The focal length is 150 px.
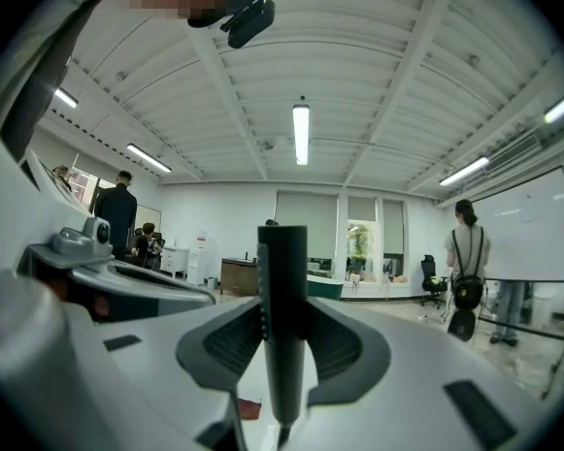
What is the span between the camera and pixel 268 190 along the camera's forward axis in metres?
3.616

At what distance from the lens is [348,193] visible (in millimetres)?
3438

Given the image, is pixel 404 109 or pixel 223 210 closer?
pixel 404 109

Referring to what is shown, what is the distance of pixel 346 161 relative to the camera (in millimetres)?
2670

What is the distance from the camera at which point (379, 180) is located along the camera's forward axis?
3.089 meters

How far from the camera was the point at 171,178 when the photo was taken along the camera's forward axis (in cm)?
386.1

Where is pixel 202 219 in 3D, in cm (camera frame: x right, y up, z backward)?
(-212.9, 15.2, -365.9)

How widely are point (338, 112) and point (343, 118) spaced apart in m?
0.145

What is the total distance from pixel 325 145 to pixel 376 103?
1.104 metres

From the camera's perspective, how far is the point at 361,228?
10.987ft

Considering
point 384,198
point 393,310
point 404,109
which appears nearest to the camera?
point 404,109

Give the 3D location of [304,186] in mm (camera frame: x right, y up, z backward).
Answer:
(558, 975, -3574)

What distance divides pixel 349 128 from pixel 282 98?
1.092m

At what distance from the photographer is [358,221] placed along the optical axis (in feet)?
11.075

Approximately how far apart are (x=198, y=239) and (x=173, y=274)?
1140mm

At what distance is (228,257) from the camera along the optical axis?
3418mm

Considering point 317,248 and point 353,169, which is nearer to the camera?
point 353,169
